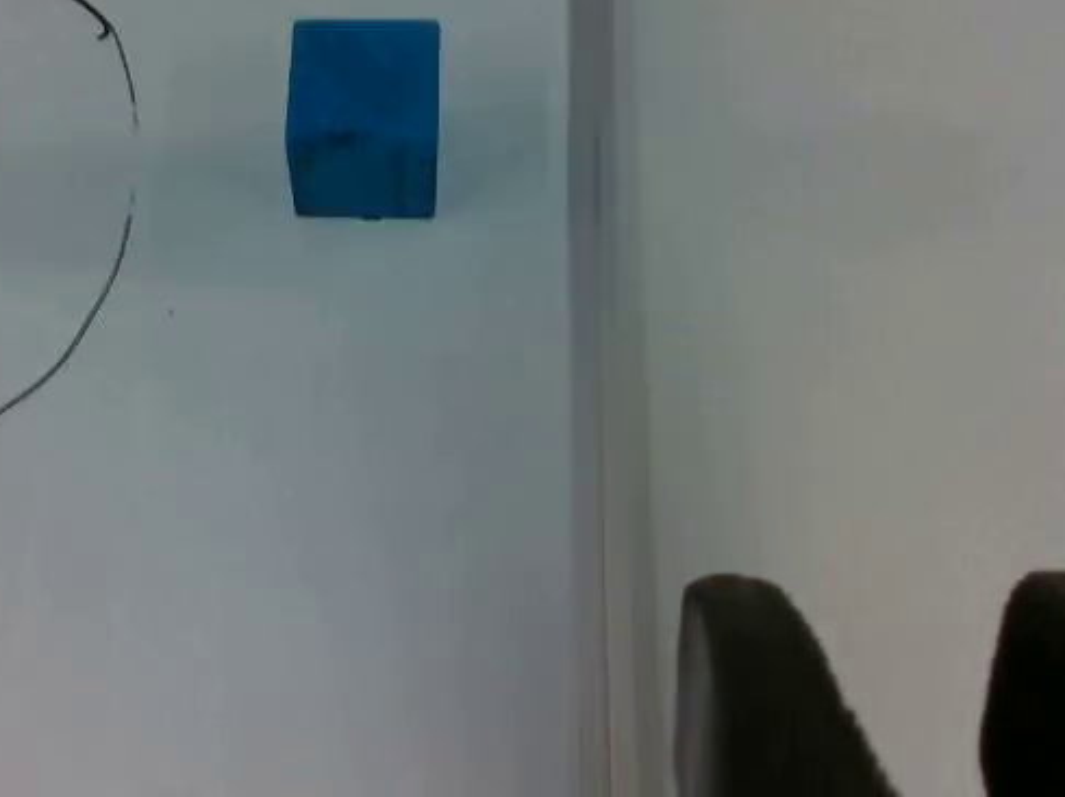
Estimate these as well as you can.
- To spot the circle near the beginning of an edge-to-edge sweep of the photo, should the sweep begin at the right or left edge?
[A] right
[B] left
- B
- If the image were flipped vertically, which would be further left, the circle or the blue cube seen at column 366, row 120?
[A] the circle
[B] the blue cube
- A
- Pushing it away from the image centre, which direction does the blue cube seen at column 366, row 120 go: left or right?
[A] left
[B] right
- A
